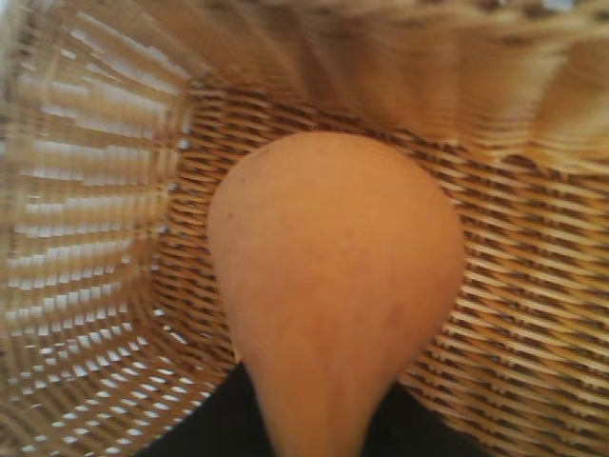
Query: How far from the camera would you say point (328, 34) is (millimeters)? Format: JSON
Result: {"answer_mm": 146}
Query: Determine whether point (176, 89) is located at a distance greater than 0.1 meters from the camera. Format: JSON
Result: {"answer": true}
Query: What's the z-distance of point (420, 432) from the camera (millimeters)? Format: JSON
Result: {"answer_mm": 70}
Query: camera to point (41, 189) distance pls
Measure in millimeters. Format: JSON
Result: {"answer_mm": 193}
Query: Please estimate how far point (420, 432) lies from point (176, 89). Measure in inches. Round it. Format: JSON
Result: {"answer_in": 8}
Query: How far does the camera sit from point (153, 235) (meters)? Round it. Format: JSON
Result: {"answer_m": 0.24}
